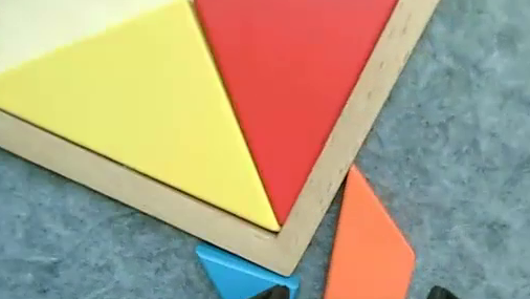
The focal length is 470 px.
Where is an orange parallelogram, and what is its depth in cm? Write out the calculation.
Location: (368, 274)
Endpoints: (329, 266), (410, 282)
Span in the image = √((410 - 329)² + (282 - 266)²) = 83 px
Actual span ≈ 2.6 cm
Depth = focal length · actual span / span in the image = 470 · 2.6 / 83 = 14.7 cm
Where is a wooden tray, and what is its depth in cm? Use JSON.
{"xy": [368, 95], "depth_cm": 12.9}
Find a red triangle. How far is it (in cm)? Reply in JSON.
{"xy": [295, 55], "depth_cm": 12.6}
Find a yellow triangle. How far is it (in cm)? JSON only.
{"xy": [138, 97], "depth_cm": 13.0}
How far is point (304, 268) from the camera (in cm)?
15.5
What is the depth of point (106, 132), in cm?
13.3
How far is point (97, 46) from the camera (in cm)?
12.6
